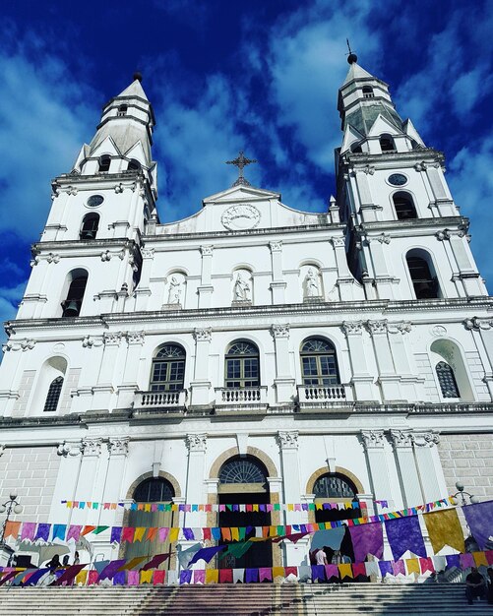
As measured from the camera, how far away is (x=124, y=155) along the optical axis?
3206 centimetres

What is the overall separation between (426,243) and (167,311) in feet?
43.2

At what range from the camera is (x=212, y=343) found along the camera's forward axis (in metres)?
22.5

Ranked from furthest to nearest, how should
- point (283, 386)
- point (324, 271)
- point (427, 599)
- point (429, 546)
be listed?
point (324, 271)
point (283, 386)
point (429, 546)
point (427, 599)

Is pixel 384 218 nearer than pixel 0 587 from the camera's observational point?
No

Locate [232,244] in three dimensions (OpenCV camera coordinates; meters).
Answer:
(-0.70, -3.23, 26.14)

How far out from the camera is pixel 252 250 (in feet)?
85.2

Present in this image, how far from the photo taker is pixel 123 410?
67.7ft

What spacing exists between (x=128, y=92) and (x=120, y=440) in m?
27.6

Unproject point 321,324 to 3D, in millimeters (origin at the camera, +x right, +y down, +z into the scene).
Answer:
(3276, 711, 22500)

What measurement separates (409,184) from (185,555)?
21.9m

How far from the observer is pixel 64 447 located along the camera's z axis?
20406 millimetres

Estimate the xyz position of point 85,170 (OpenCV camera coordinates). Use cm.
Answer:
(-996, -847, 3170)

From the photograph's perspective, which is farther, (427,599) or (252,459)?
(252,459)

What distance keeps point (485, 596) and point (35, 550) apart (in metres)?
14.6

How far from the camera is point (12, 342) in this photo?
23.7m

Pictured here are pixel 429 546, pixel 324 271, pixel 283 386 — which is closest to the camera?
pixel 429 546

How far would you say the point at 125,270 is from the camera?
26.4 m

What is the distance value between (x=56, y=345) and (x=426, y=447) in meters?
16.5

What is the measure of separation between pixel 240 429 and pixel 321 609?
7652mm

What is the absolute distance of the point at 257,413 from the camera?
64.7ft

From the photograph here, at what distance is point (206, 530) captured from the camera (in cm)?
1652

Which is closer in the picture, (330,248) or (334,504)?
(334,504)
